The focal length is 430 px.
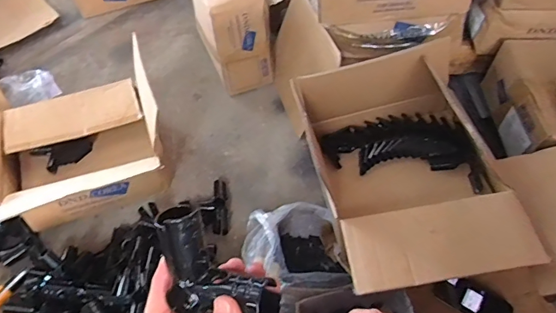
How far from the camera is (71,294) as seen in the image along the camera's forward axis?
2.533ft

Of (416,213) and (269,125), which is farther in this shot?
(269,125)

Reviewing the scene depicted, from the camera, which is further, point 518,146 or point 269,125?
point 269,125

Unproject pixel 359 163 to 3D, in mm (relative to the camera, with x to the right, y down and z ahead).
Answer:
(171, 15, 900)

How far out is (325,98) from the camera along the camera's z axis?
36.36 inches

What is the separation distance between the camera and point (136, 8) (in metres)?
1.510

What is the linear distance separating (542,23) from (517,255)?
0.535m

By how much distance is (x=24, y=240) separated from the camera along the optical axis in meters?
0.961

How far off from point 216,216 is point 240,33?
17.89 inches

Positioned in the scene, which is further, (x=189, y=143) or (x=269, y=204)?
(x=189, y=143)

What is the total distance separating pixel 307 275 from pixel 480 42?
69.8cm

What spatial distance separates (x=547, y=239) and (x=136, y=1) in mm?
1402

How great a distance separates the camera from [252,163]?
3.598ft

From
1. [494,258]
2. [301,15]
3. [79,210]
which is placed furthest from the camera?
[301,15]

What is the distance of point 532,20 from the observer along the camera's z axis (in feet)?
2.990

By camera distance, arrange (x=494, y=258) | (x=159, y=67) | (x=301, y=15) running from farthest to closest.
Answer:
1. (x=159, y=67)
2. (x=301, y=15)
3. (x=494, y=258)

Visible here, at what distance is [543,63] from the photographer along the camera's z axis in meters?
0.966

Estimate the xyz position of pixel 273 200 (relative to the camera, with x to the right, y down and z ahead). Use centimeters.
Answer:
(-1.1, 10.6, 101.4)

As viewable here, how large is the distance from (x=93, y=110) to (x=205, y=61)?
0.400 meters

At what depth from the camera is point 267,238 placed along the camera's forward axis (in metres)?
0.811

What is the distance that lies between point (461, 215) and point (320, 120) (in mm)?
375

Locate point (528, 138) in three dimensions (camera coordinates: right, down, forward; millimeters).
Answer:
(495, -36, 856)

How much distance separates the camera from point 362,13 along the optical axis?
935mm
